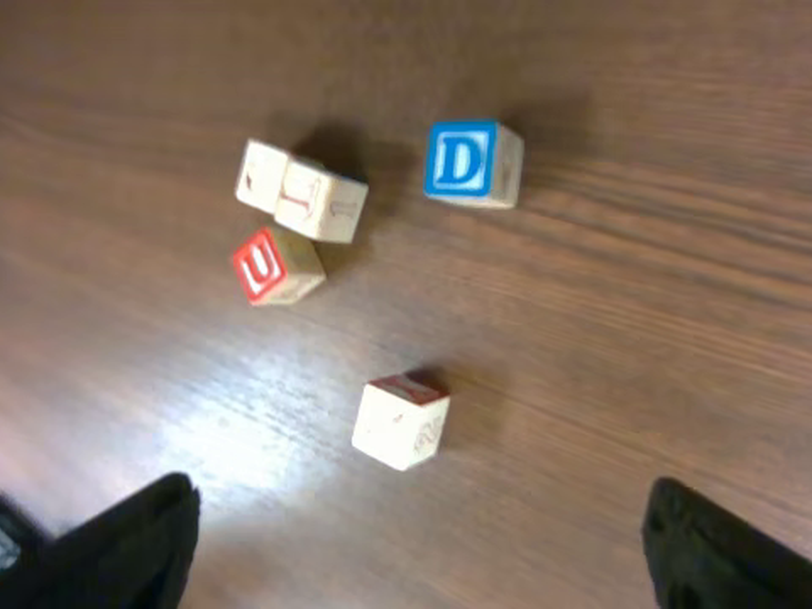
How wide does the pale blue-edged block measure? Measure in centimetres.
4.0
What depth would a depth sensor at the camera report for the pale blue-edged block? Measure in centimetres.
21.9
